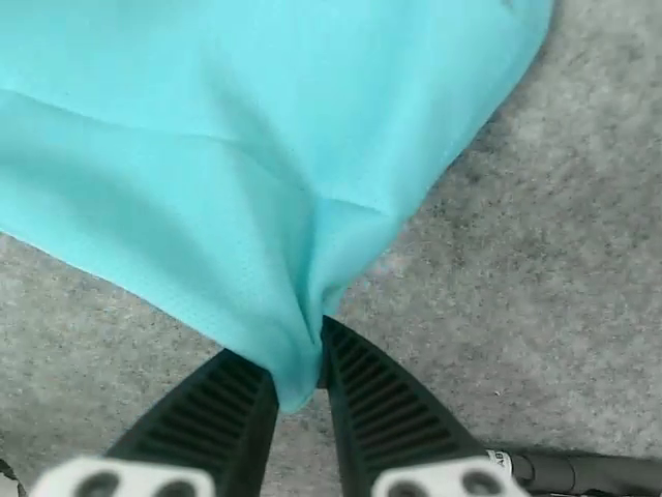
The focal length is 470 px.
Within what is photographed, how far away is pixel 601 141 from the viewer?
0.531ft

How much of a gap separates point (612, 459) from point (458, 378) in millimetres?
86

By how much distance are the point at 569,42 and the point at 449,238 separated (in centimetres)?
7.5

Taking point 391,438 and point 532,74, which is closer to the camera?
point 391,438

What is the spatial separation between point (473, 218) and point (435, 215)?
0.046 feet

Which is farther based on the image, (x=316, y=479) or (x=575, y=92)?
(x=316, y=479)

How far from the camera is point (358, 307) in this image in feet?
0.630

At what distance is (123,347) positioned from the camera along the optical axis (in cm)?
20.3

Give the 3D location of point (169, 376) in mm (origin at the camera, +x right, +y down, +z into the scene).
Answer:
(-77, 57, 209)

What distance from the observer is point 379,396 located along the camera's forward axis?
0.098 metres

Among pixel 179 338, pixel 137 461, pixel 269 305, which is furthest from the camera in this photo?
pixel 179 338

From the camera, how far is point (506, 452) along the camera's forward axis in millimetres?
219

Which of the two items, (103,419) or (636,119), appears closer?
(636,119)

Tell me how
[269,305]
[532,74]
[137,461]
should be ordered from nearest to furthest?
1. [137,461]
2. [269,305]
3. [532,74]

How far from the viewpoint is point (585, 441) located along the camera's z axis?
0.717ft

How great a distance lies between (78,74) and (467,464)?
14.7cm

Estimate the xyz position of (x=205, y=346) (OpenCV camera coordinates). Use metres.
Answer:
(-0.059, 0.042, 0.202)

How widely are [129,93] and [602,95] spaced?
0.496 ft

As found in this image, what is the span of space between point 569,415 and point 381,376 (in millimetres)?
152

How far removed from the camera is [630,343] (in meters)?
0.196

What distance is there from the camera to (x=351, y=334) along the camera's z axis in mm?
122

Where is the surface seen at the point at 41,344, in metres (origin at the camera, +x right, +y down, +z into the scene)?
(-0.129, 0.041, 0.202)

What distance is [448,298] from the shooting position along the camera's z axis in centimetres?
18.9
